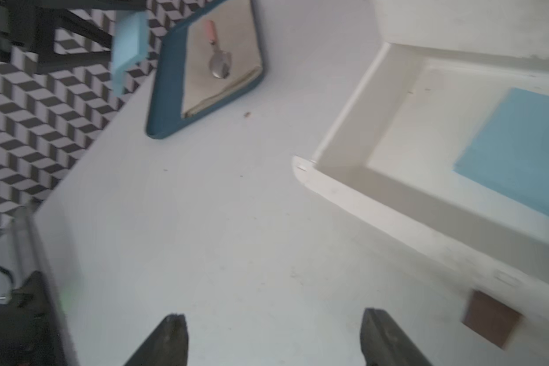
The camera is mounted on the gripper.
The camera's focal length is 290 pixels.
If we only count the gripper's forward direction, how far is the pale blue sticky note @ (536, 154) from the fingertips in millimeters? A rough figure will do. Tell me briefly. 111 mm from the fingertips.
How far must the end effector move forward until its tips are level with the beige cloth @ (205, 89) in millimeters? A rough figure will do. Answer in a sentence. That'd be 366 mm.
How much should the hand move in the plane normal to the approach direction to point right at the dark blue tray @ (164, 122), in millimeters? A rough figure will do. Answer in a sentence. Go 144 mm left and 77 mm down.
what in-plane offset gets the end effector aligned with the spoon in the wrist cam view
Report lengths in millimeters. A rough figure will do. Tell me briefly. 51 mm left and 7 mm up, roughly.
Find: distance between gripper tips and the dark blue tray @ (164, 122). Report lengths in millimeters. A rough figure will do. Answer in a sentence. I estimate 403 mm.
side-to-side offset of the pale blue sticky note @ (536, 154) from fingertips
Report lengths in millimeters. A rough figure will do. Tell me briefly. 183 mm right or so.
